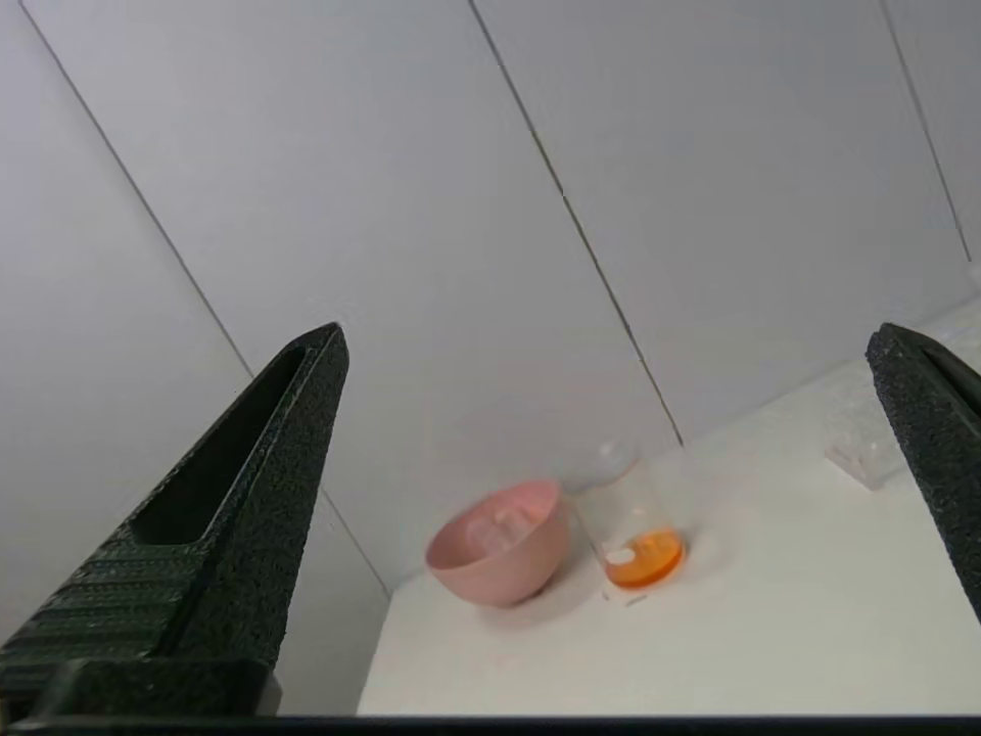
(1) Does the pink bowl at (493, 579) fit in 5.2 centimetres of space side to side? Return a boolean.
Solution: false
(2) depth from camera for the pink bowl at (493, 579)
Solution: 59.4 centimetres
